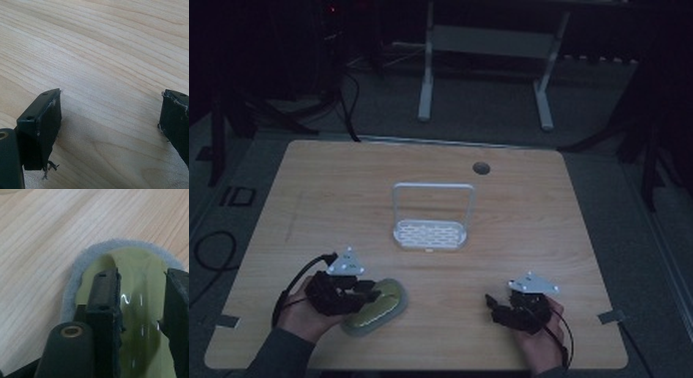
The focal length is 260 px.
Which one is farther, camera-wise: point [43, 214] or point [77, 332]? point [43, 214]
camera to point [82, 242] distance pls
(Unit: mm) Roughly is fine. about 198 mm
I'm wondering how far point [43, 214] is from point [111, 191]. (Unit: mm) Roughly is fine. about 58 mm
